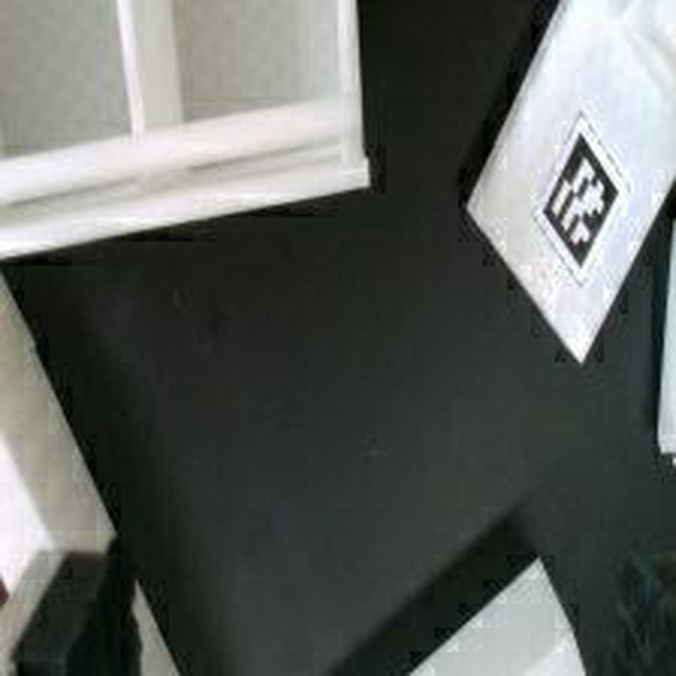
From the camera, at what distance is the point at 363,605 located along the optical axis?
20.9 centimetres

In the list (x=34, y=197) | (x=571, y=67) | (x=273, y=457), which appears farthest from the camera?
(x=273, y=457)

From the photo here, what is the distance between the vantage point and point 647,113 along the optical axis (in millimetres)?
170

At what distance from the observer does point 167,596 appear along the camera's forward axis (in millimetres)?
204

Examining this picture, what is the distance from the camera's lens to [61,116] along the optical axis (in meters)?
0.172

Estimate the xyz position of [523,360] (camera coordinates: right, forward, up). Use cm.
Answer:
(7.4, 19.5, -0.7)

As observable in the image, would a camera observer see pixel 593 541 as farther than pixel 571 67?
Yes

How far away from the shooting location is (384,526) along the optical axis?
0.668 feet

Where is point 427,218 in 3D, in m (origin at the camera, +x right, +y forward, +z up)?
(0.033, 0.184, 0.025)

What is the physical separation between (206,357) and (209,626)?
6.8cm

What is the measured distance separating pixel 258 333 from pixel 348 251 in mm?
40

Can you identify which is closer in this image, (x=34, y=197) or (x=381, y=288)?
(x=34, y=197)

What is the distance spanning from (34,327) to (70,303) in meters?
0.015

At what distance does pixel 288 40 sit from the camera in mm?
172

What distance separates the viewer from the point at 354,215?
0.183 metres

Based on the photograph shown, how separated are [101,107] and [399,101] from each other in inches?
4.26

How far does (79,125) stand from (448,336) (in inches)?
5.71

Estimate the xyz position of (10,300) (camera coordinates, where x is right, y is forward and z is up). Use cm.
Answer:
(-12.5, 18.0, 0.7)

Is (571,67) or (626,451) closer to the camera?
(571,67)

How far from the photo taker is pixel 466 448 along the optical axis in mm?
200

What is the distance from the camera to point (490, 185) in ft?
0.567

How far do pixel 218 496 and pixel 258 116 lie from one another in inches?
4.18

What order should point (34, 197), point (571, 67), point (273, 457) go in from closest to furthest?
point (34, 197) < point (571, 67) < point (273, 457)
